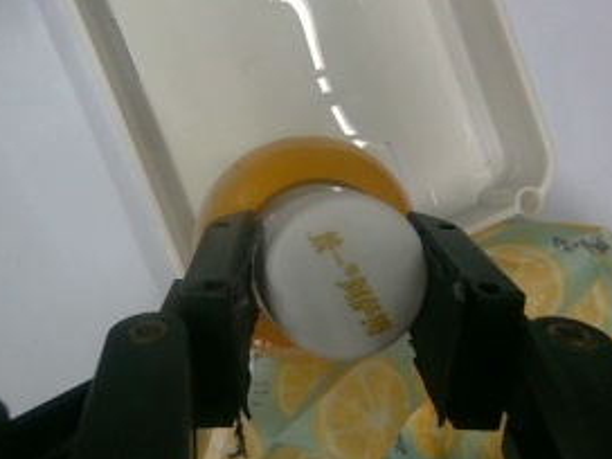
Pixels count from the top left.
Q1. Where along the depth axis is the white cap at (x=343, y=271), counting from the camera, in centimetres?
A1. 9.2 centimetres

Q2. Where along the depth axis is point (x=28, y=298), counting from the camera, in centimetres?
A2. 25.2 centimetres

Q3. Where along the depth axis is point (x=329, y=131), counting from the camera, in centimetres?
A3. 27.8 centimetres

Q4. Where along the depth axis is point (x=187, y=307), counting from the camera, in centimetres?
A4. 7.5 centimetres

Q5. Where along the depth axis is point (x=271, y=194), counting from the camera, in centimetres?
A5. 12.9 centimetres

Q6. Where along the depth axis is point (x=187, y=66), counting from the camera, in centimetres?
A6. 26.1 centimetres

